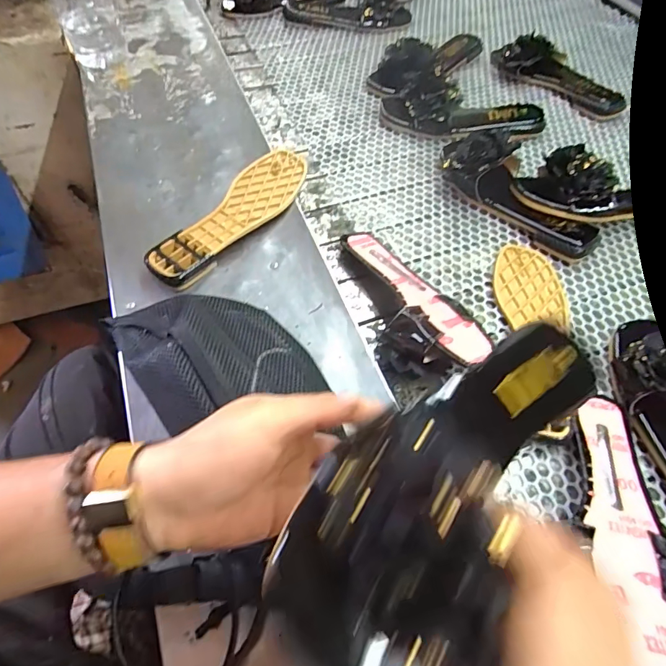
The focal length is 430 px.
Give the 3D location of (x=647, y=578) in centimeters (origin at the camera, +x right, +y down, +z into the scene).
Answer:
(23.6, 18.5, 32.7)

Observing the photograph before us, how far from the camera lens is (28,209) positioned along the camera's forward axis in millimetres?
1059

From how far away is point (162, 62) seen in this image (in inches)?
30.16

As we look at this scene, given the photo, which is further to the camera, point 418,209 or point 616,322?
point 418,209

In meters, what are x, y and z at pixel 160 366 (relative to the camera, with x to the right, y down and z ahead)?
(-0.152, 0.029, 0.382)

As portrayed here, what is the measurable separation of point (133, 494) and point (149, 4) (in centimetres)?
104.8

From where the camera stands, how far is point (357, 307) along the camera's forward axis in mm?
519

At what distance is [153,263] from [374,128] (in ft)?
1.400

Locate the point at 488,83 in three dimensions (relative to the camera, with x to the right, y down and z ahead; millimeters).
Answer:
(286, -458, 797)

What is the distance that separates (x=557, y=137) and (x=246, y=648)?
2.645ft

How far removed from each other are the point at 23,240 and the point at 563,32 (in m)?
1.282

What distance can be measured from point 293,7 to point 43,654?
1.103m

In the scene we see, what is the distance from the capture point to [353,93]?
0.757 metres

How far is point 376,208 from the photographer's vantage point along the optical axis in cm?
61.2

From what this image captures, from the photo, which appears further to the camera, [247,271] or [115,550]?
[247,271]

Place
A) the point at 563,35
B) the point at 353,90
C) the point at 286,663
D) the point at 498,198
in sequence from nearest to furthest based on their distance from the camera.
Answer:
1. the point at 286,663
2. the point at 498,198
3. the point at 353,90
4. the point at 563,35

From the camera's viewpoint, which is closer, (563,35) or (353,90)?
(353,90)

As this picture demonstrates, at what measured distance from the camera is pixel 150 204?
0.579 metres

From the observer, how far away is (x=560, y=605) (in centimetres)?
17.2

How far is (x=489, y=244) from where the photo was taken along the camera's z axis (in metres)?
0.577

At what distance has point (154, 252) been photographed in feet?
1.642

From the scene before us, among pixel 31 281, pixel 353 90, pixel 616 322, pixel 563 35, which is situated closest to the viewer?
pixel 616 322

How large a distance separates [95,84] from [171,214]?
370 millimetres
